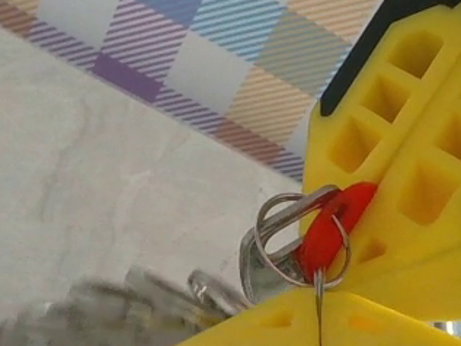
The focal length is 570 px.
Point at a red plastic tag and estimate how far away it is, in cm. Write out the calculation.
Location: (320, 244)
Opposite edges: (304, 272), (358, 183)
Size in pixels = √((358 - 304)² + (272 - 183)²) = 104 px
Physical size ≈ 2.0 cm
Distance = focal length · physical size / size in pixels = 570 · 2.0 / 104 = 11.0 cm
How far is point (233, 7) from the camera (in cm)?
67.0
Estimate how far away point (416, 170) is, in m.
0.109
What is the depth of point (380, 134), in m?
0.116
